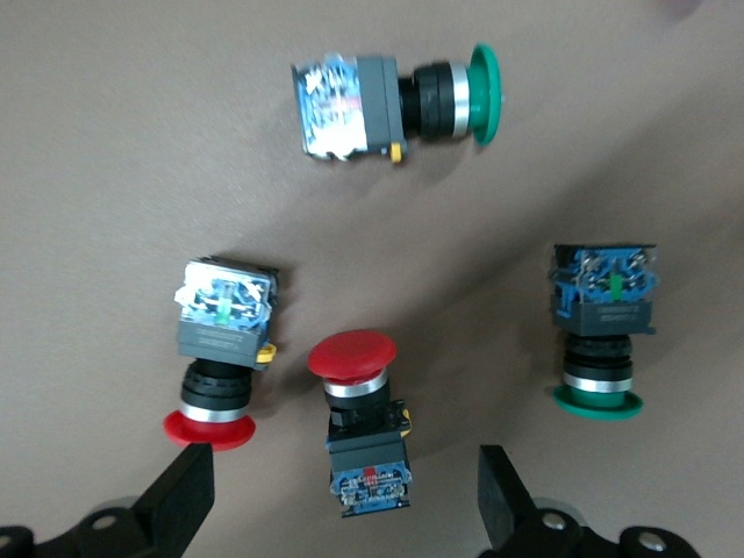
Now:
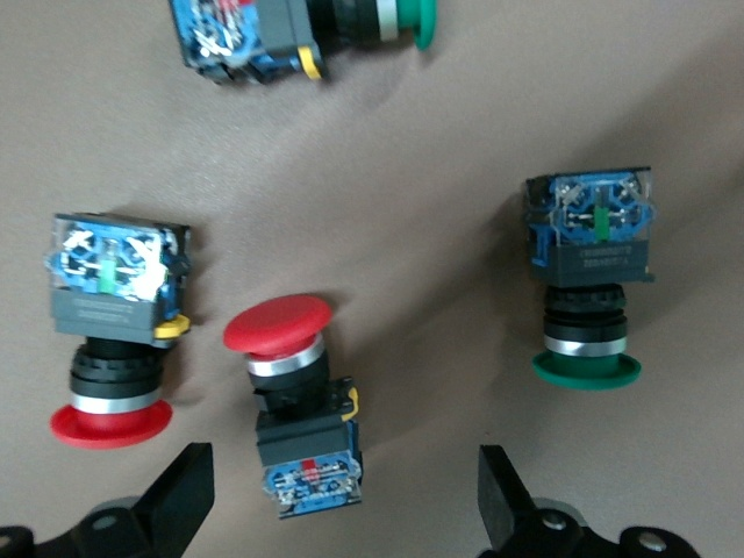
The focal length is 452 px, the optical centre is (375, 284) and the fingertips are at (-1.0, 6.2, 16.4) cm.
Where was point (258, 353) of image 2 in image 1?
[337, 379]
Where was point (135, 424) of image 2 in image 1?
[230, 433]
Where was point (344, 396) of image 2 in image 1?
[400, 416]
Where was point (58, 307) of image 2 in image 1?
[183, 334]
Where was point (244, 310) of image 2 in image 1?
[321, 341]
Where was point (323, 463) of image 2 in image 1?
[382, 471]
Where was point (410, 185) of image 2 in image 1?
[460, 245]
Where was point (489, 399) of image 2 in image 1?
[515, 422]
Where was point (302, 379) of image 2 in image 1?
[371, 402]
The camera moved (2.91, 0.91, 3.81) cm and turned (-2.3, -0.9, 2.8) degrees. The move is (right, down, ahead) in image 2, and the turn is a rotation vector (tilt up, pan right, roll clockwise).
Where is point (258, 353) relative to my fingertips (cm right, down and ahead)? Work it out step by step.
Match in image 1: (337, 379)
Lens distortion: small
Corrected for the turn = (337, 379) rotated by (2.3, 0.9, -2.8) degrees = (349, 362)
Parallax in x = 349 - 258 = 91 px
Pixels from centre = 349 - 375 = -26 px
Depth = (focal length · move right - pixels from centre · move ahead) / parallax = (452 · 2.91 - (-26) · 3.81) / 91 = (1315.32 - (-99.06)) / 91 = 1414.38 / 91 = 15.5 cm
Right of the camera = (x - centre x) · depth / focal length = (258 - 375) · 15.5 / 452 = -4.0 cm
Down from the camera = (y - centre y) · depth / focal length = (353 - 284) · 15.5 / 452 = 2.4 cm
From the fingertips = (right, down, depth) - fingertips = (-4.0, 2.4, 15.5) - (-1.0, 6.2, 16.4) = (-3.0, -3.8, -0.9) cm
If I closed now, would that point be between the fingertips? no
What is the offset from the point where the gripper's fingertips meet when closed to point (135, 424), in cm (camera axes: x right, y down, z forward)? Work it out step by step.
Match in image 1: (230, 433)
Lens distortion: small
Corrected for the turn = (230, 433) rotated by (2.3, 0.9, -2.8) degrees = (246, 419)
Parallax in x = 246 - 135 = 111 px
Pixels from centre = 246 - 375 = -129 px
Depth = (focal length · move right - pixels from centre · move ahead) / parallax = (452 · 2.91 - (-129) · 3.81) / 111 = (1315.32 - (-491.49)) / 111 = 1806.81 / 111 = 16.3 cm
Right of the camera ≈ -8.8 cm
Down from the camera ≈ 5.1 cm
From the fingertips = (right, down, depth) - fingertips = (-8.8, 5.1, 16.3) - (-1.0, 6.2, 16.4) = (-7.8, -1.1, -0.1) cm
If I closed now, would that point be between the fingertips? no
